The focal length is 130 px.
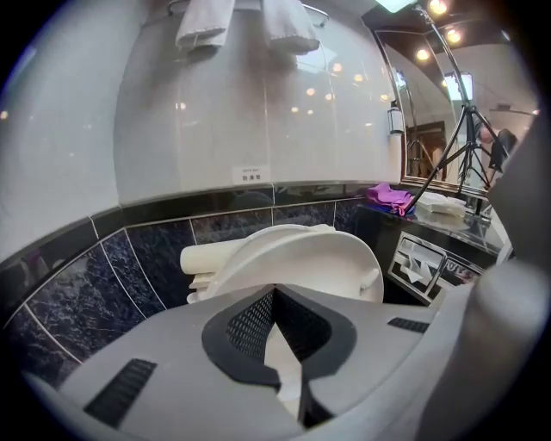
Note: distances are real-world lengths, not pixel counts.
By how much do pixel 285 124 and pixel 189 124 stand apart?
0.251m

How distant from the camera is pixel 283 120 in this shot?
0.308 metres

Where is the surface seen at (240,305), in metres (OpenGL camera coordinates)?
(-0.020, -0.054, -0.072)

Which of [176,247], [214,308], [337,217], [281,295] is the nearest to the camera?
[214,308]

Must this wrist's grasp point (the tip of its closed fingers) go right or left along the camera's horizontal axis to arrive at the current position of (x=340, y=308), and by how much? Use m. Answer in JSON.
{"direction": "right", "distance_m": 0.031}

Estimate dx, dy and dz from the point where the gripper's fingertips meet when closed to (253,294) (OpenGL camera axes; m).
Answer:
(-0.023, -0.003, 0.021)

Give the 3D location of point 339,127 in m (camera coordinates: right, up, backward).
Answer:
(0.220, 0.305, -0.353)

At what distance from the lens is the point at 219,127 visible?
274mm

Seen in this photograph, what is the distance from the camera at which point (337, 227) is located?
467 millimetres

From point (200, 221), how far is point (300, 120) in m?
0.403

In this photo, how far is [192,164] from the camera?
283mm

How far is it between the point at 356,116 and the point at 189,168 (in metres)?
0.578

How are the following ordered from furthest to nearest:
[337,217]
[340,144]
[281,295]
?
[337,217]
[340,144]
[281,295]

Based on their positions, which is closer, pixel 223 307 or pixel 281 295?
pixel 223 307

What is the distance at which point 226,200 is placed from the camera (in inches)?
13.02

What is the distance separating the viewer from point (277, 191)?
1.182ft

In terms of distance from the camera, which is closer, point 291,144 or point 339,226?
point 291,144

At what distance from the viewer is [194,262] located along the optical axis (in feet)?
0.908

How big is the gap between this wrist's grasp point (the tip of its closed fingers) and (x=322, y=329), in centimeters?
5.8

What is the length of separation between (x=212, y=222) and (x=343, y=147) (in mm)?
477

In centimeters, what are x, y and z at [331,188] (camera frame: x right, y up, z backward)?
(19.1, 10.1, -40.5)

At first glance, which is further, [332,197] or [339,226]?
[339,226]

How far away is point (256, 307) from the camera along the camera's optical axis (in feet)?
0.256

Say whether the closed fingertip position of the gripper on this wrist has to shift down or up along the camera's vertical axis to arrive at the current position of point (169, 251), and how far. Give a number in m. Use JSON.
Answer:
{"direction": "down", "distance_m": 0.047}

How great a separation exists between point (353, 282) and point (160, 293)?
1.946 feet

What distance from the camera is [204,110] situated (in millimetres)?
249

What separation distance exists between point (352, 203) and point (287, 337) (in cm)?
49.8
